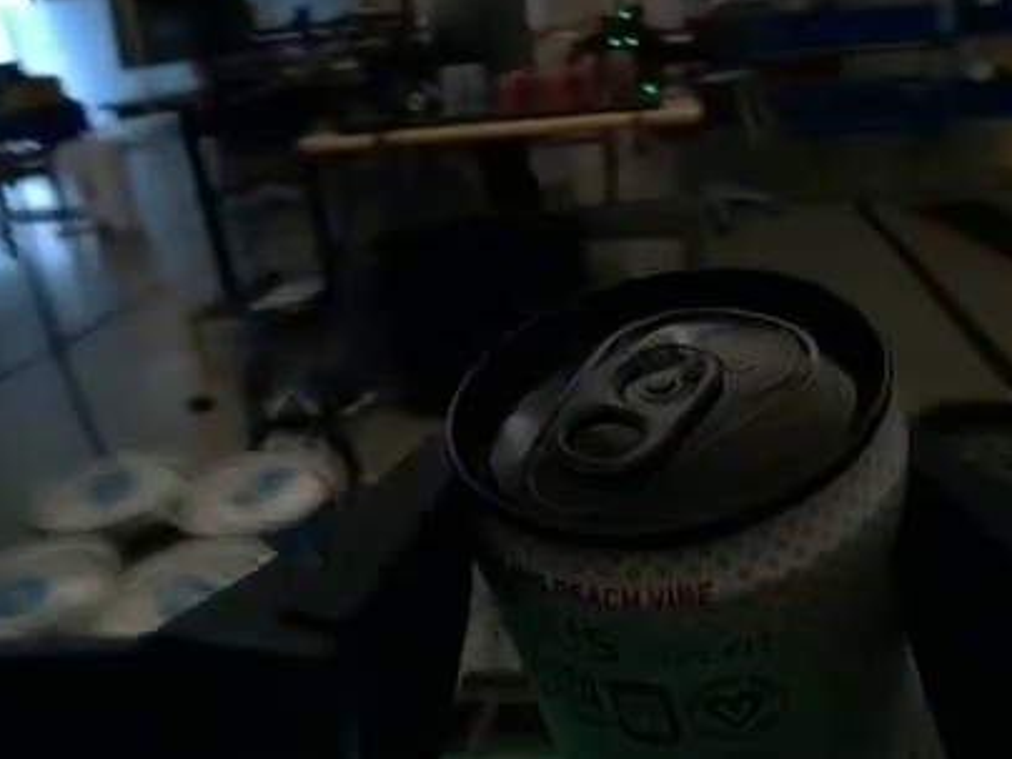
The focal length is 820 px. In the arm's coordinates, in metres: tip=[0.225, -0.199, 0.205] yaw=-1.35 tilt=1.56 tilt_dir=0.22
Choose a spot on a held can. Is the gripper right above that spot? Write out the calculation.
Held can: at (685, 507)
Where the gripper would land: (662, 462)
Gap right in the picture: about 0.000 m
Gap up in the picture: about -0.026 m
Picture right, in the arm's axes = (cos(yaw), sin(yaw)) = (cos(-1.35), sin(-1.35)) = (0.219, -0.976)
Picture up, in the arm's axes = (-sin(yaw), cos(yaw)) = (0.976, 0.219)
Move = gap right * picture right + gap up * picture up = 0.000 * (0.219, -0.976) + (-0.026) * (0.976, 0.219) = (-0.025, -0.006) m
New position = tip + move = (0.225, -0.199) + (-0.025, -0.006) = (0.200, -0.205) m
Length of the move = sqrt((-0.025)^2 + (-0.006)^2) = 0.026 m
Lined up (within 0.02 m)? 0.026 >= 0.02, so no
